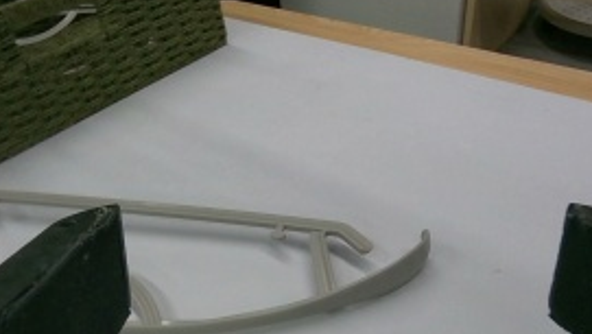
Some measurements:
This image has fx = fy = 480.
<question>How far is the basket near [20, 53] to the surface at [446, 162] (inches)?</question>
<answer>Approx. 14.8 inches.</answer>
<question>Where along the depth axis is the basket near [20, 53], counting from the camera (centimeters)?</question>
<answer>Approx. 42.3 centimeters.</answer>
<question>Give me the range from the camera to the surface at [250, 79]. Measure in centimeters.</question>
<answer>Approx. 51.1 centimeters.</answer>
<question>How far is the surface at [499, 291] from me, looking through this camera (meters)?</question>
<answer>Approx. 0.268 meters.</answer>
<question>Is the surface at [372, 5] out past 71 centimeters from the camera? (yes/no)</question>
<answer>Yes.</answer>
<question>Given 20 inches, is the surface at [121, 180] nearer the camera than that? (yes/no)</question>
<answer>Yes.</answer>
